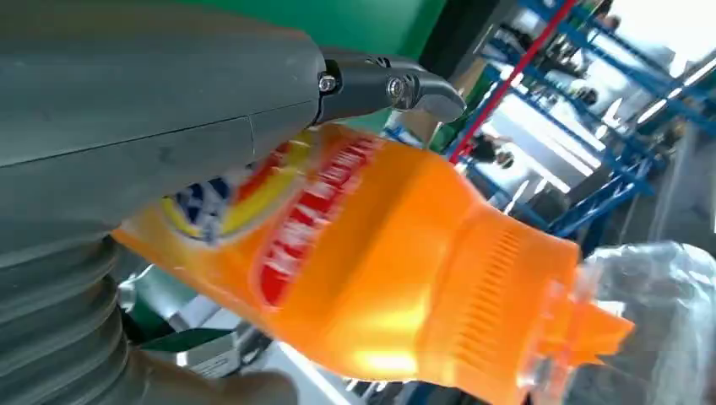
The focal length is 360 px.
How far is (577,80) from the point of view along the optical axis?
265.6 centimetres

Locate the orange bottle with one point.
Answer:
[405,278]
